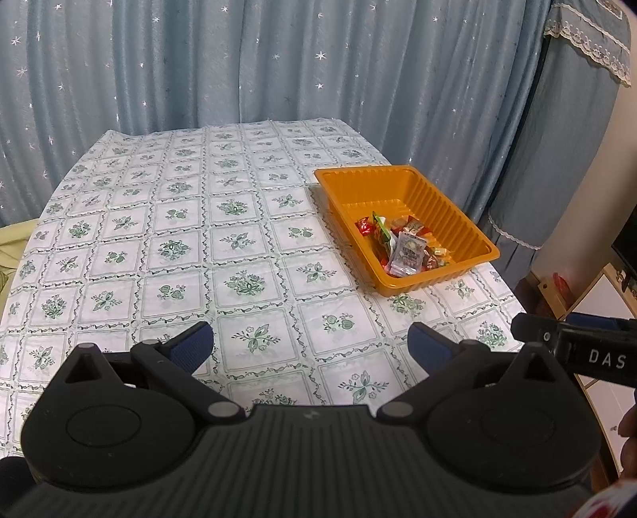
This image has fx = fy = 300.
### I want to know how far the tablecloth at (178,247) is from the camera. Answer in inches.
Looks like 16.9 in.

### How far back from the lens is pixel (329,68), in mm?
Approximately 801 mm.

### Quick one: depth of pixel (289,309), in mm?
367 mm.

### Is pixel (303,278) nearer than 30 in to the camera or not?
Yes

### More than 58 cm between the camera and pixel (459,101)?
Yes

